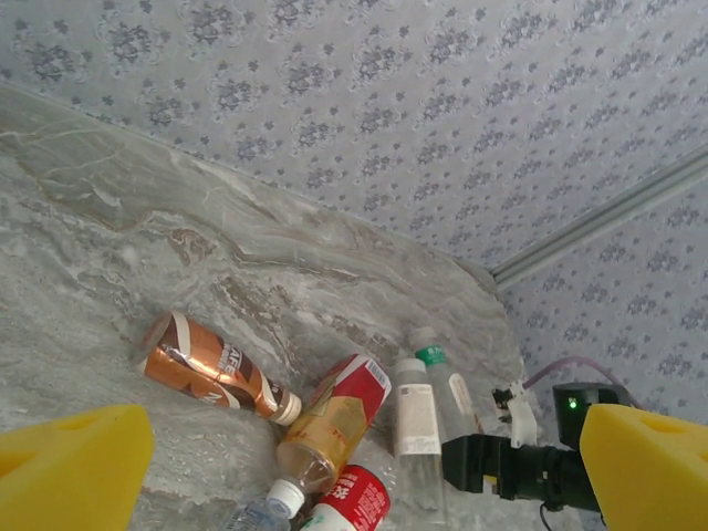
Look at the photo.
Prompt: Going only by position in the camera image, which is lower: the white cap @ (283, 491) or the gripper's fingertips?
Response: The white cap @ (283, 491)

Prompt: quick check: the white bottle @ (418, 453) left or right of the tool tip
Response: Right

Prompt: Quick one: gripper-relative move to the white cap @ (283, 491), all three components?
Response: Left 6.9 cm, down 26.7 cm, forward 18.4 cm

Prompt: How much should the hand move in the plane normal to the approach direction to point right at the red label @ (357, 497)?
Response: Left 0.5 cm, down 29.6 cm

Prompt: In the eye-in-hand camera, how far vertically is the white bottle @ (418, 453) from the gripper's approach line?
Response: Down 32.6 cm

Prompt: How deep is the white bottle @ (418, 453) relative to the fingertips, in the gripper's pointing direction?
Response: Roughly 27.9 cm

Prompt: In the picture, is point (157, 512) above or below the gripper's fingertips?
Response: Below

